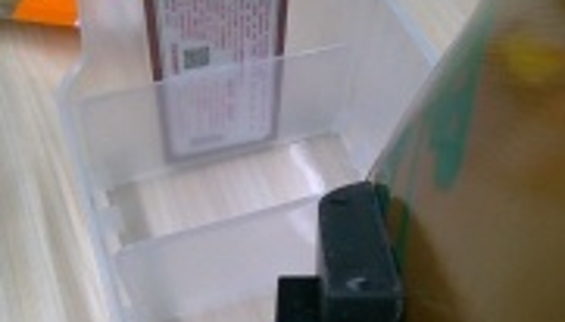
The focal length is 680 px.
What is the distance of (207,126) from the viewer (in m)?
0.33

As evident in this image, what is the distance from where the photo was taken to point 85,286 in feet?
0.99

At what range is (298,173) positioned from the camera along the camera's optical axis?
346 mm

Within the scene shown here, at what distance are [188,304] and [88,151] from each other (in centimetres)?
8.3

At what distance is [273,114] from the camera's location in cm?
33.4

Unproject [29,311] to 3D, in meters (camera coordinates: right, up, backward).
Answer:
(-0.109, -0.065, -0.295)

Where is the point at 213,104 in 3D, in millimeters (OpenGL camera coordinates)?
(-31, 26, -315)

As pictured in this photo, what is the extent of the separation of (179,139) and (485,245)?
0.27 m

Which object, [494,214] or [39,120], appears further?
[39,120]

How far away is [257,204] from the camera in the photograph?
0.33m

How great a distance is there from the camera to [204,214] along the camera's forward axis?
32.9 cm

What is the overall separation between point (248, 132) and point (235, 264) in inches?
3.26

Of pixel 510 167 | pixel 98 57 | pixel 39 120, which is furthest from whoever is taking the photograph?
pixel 39 120

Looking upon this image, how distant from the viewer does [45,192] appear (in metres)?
0.33

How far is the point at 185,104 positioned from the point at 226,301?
0.295 ft

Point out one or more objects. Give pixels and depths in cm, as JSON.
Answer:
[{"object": "pouch", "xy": [519, 173], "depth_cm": 6.3}]

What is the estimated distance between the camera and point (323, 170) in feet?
1.14
